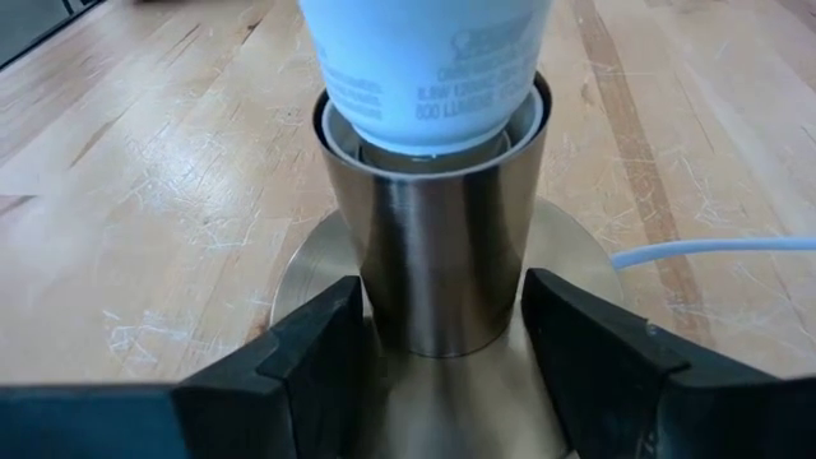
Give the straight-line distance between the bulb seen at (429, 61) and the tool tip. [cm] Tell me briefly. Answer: The gap from the gripper tips to the bulb seen at (429, 61) is around 7.0 cm.
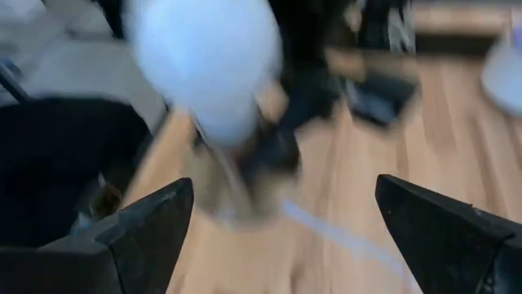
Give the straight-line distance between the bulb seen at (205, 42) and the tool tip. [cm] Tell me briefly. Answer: The gap from the gripper tips to the bulb seen at (205, 42) is around 7.0 cm.
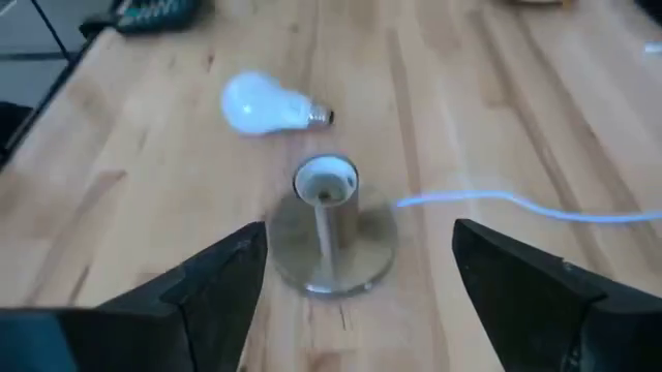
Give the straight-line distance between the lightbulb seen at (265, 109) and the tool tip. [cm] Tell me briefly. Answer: The gap from the gripper tips to the lightbulb seen at (265, 109) is around 23.4 cm.
